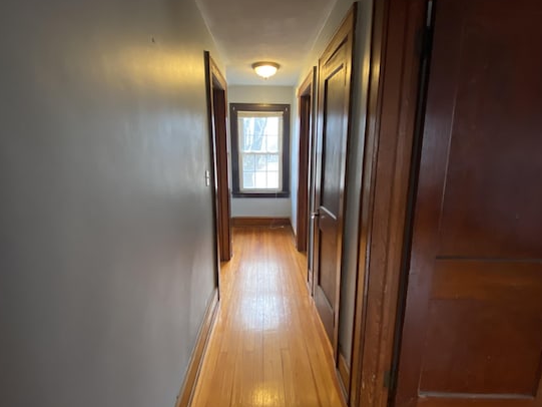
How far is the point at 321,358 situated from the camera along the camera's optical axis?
1957mm

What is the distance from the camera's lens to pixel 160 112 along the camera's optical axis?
1.21 metres

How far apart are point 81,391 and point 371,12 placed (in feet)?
5.41

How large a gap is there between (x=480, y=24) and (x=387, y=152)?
1.93 feet

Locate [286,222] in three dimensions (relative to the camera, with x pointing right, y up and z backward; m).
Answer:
(0.27, -0.32, -4.98)

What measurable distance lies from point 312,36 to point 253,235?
2.94 metres

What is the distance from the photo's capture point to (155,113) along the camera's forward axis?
1.15 m

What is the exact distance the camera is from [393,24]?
3.52 ft

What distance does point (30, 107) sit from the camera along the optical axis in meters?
0.53

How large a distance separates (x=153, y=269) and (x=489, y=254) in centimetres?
144

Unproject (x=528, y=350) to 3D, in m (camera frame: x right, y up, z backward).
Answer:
(1.21, -0.69, -1.33)

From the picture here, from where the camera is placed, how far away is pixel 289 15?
203cm

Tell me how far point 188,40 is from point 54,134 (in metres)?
1.36

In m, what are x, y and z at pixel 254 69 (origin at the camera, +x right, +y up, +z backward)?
(-0.19, 1.64, -3.42)

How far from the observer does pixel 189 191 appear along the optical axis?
1.68 metres

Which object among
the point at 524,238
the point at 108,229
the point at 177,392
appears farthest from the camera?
the point at 177,392

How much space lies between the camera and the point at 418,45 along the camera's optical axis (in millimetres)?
1093

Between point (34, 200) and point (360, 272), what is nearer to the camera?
point (34, 200)

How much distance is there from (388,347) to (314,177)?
58.4 inches

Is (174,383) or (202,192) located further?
(202,192)

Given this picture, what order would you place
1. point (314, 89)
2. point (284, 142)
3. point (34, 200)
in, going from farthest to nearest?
point (284, 142)
point (314, 89)
point (34, 200)

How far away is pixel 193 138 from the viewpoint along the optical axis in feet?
5.82
